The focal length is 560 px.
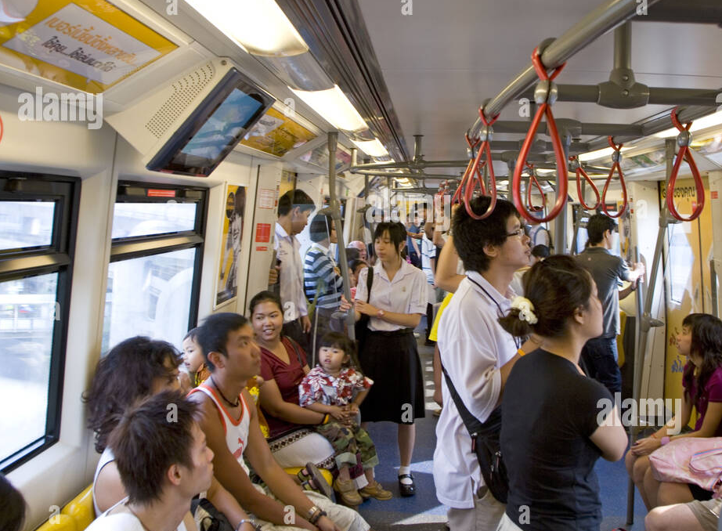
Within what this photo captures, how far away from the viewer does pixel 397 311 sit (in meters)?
4.60

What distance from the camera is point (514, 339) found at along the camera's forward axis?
2.52 meters

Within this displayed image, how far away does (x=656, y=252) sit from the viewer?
3.51 metres

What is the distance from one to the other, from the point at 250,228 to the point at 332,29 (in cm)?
372

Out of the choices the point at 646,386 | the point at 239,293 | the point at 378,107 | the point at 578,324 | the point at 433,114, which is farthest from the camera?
the point at 646,386

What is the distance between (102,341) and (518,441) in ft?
7.72

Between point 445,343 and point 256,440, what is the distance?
4.36 ft

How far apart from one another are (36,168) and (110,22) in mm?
828

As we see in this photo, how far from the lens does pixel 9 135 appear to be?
85.9 inches

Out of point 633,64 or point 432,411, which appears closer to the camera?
point 633,64

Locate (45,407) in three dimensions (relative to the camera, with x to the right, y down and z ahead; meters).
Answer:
(-1.51, 0.68, 2.88)

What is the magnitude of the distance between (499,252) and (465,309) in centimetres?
36

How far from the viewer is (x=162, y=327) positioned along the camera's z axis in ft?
14.3

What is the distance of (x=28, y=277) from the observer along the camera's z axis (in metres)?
2.61

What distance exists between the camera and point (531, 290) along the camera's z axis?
2.06 metres

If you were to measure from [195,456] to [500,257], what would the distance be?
151cm

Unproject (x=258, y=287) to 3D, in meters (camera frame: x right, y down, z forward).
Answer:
(-1.04, 0.22, 5.95)

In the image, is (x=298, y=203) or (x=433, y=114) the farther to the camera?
(x=298, y=203)

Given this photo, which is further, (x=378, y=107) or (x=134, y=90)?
(x=378, y=107)

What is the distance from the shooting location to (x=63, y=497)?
2847mm

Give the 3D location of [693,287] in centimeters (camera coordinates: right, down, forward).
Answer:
(366, 24, 590)

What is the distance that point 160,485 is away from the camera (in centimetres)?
199

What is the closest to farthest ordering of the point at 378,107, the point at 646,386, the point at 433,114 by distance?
the point at 378,107
the point at 433,114
the point at 646,386
